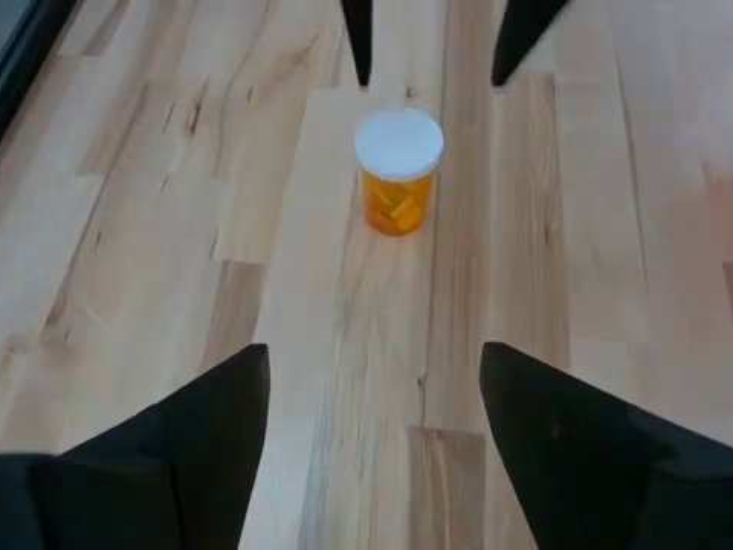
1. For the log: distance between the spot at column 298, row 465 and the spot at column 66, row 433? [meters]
0.130 meters
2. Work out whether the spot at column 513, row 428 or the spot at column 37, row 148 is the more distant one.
the spot at column 37, row 148
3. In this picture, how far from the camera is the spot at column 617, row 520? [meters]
0.064 meters
